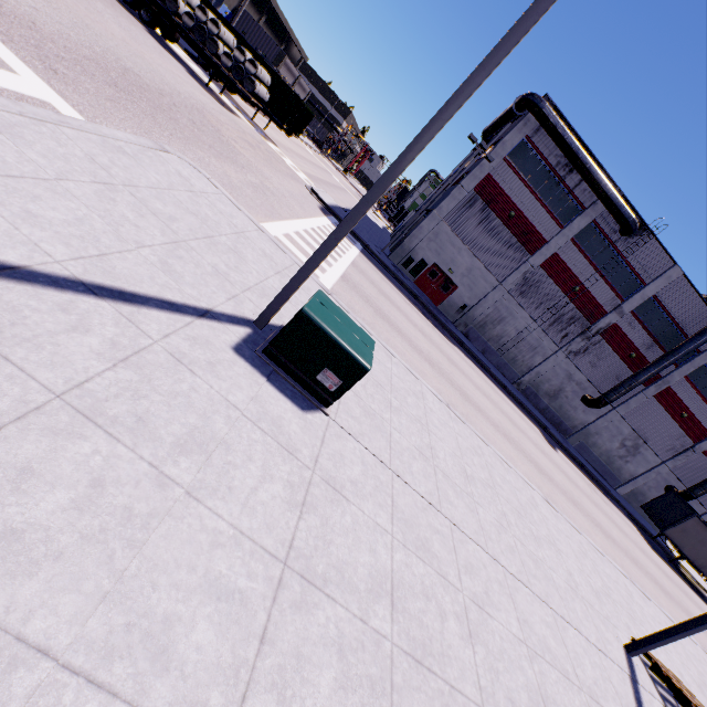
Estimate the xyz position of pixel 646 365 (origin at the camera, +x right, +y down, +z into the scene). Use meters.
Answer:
(24.06, 0.95, 29.00)

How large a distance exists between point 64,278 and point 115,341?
0.87 m

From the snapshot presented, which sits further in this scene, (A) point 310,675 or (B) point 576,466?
(B) point 576,466

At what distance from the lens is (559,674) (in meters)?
5.32

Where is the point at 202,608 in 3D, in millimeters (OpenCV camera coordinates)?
(-1086, 1833, 2545)

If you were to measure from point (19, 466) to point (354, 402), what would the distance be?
4.72 metres

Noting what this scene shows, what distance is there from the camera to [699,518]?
26.6 meters

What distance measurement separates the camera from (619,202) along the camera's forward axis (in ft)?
81.1

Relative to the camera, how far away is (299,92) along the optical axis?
199 feet

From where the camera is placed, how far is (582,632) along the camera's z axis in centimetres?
689

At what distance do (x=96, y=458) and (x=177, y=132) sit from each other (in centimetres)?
1183

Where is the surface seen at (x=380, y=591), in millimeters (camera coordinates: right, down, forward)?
(297, 2608, 3873)

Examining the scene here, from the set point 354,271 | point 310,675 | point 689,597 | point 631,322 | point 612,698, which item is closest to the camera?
point 310,675

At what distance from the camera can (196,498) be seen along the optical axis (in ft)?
10.1

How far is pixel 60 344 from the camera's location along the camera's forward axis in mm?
3111

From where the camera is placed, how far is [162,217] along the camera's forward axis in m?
6.03

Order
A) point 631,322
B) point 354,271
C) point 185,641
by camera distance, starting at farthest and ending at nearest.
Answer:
point 631,322 → point 354,271 → point 185,641

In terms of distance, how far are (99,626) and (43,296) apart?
2844 mm

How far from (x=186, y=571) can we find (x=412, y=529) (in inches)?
133

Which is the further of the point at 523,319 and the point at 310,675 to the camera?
the point at 523,319

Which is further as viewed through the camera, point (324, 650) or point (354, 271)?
point (354, 271)

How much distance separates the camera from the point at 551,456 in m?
21.4

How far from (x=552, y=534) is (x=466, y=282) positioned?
2250 cm
